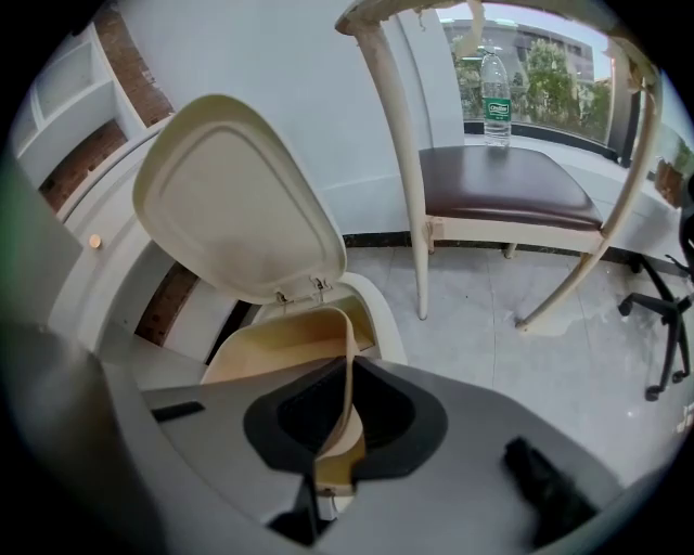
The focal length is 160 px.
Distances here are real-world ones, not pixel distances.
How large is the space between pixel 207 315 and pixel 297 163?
97.8 centimetres

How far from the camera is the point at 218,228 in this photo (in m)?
0.14

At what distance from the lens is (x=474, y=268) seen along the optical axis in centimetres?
56.5

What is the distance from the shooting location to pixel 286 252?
0.18m

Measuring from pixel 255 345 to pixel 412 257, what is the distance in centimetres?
69.2

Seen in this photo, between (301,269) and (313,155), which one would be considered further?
(313,155)

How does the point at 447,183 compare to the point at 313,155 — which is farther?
the point at 313,155

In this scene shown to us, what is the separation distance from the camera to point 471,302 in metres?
0.50

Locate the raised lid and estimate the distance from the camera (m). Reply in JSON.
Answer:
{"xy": [241, 196], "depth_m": 0.122}

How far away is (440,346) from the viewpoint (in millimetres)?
457

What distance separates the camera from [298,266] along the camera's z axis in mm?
200

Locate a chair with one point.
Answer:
(508,186)

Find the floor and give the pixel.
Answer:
[564,368]

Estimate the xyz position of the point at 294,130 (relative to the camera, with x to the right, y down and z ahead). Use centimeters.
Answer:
(-20.9, -53.7, 46.9)

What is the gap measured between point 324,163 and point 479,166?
52.3cm

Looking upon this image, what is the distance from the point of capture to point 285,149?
8.8cm

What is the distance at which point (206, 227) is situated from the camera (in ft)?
0.45

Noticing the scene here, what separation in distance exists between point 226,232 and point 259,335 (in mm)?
117

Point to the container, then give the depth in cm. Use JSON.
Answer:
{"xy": [283, 350], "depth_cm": 15.9}

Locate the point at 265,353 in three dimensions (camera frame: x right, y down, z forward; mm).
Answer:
(-96, 88, 161)

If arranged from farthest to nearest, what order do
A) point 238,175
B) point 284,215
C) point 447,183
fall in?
point 447,183 > point 284,215 > point 238,175

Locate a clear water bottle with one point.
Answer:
(496, 99)
